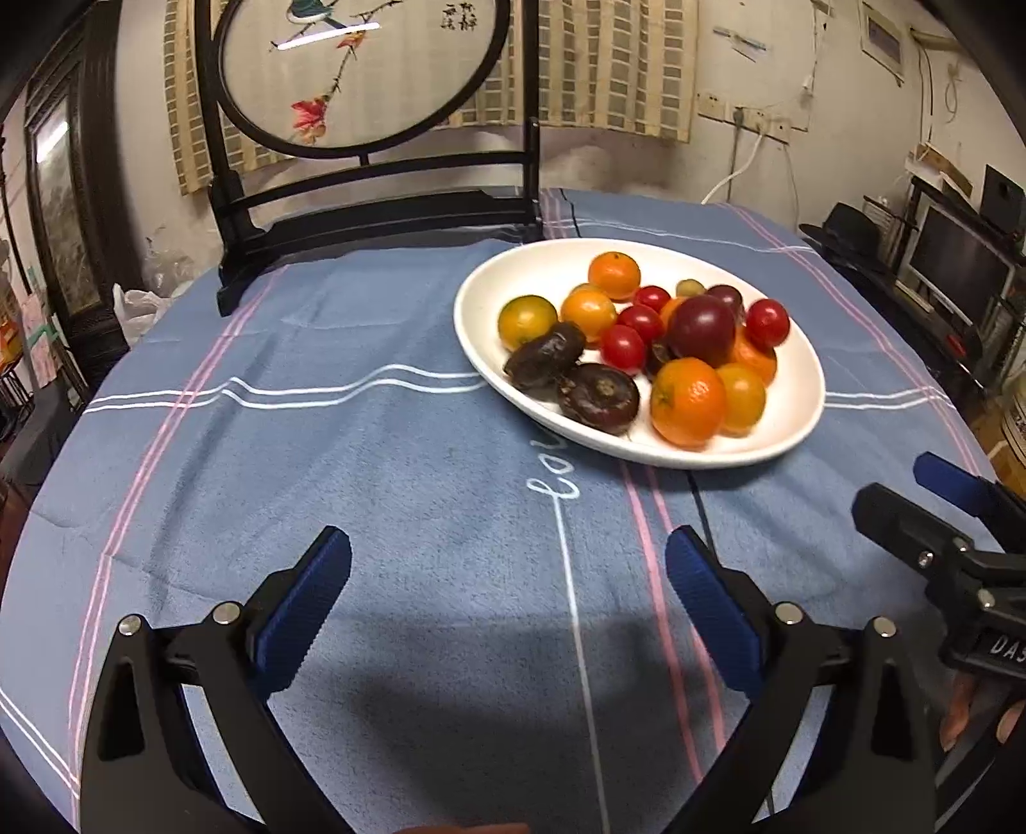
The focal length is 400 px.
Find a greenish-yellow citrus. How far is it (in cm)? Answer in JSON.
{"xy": [528, 321], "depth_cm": 22.1}
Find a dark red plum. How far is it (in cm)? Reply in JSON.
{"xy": [703, 331], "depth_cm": 18.2}
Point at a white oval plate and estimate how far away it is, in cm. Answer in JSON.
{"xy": [796, 424], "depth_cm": 17.9}
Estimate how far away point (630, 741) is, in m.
0.104
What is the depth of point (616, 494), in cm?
18.3
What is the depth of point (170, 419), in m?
0.217
